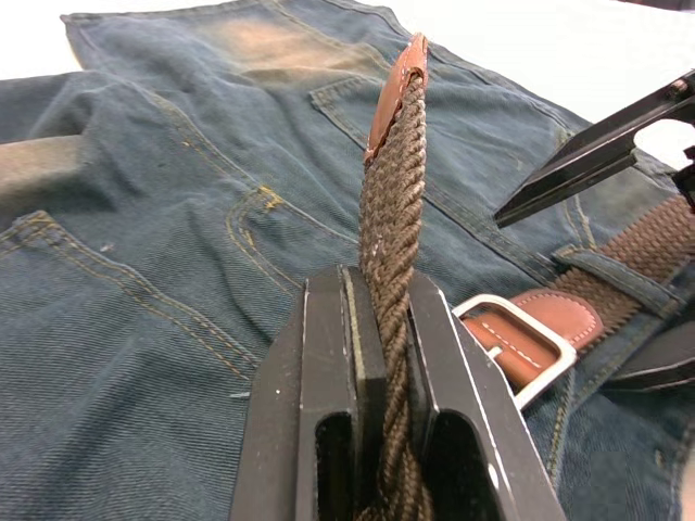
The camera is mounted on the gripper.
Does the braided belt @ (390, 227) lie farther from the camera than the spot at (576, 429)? no
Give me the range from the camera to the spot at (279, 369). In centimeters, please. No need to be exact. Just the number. 6
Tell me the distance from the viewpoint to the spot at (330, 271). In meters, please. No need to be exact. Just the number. 0.08
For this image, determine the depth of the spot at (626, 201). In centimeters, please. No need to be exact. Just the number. 24
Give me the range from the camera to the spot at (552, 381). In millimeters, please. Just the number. 141
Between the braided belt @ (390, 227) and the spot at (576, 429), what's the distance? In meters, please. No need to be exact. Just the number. 0.12
